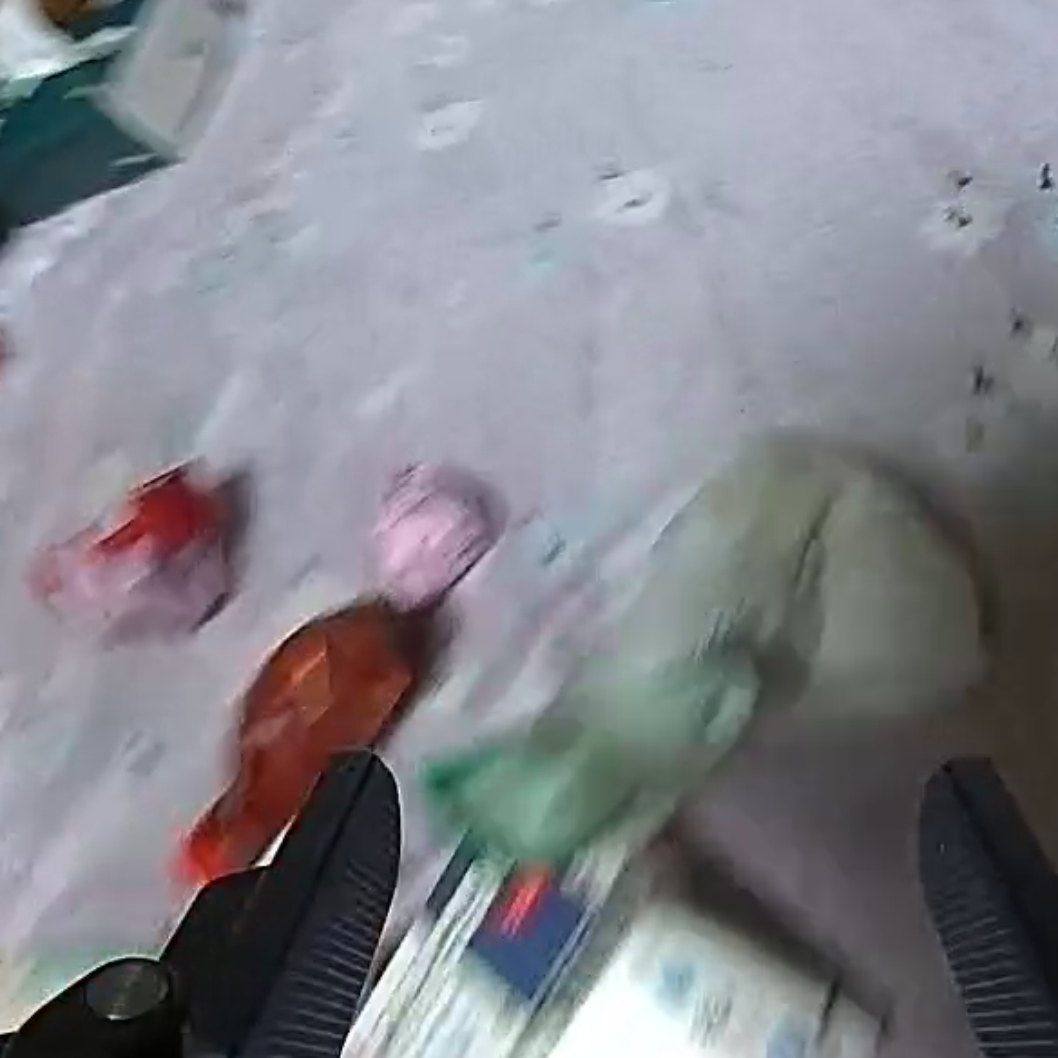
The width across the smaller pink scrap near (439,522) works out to one inch.
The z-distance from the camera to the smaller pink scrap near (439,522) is ten inches.
